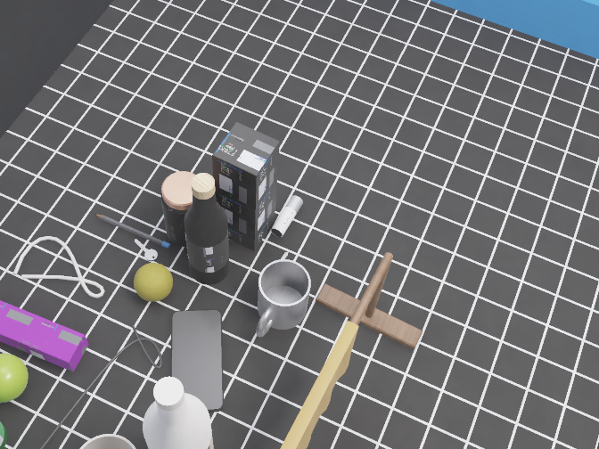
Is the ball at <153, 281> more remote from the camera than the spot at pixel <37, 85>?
Nope.

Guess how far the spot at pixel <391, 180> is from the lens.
1.30 metres.

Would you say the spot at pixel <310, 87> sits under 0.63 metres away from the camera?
Nope.

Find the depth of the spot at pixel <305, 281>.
1.13 metres.

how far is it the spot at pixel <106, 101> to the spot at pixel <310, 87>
0.35 metres.

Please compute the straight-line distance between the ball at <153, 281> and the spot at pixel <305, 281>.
0.22 metres.

